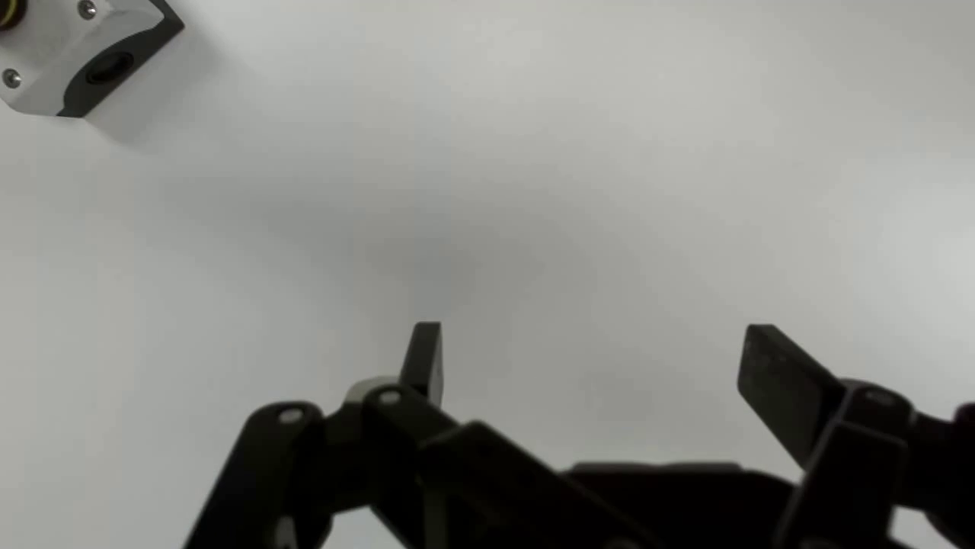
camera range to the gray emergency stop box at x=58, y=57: 0.25 metres
